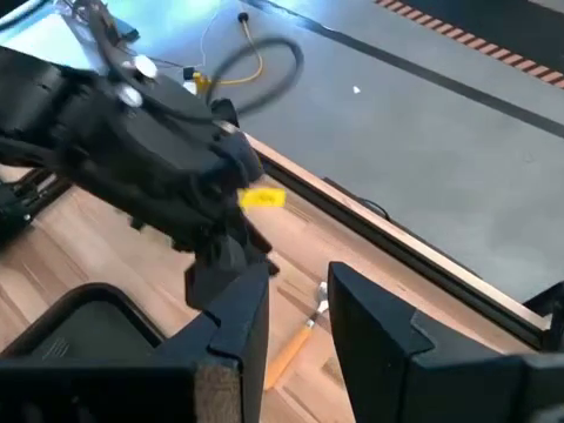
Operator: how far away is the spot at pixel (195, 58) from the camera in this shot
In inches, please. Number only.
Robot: 83.5
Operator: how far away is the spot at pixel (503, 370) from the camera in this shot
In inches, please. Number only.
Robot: 1.6
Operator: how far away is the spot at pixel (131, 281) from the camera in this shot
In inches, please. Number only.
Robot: 22.0
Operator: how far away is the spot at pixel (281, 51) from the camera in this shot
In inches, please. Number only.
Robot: 82.3
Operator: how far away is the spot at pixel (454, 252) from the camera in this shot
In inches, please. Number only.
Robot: 56.4
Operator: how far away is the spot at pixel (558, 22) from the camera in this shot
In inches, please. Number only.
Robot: 78.7
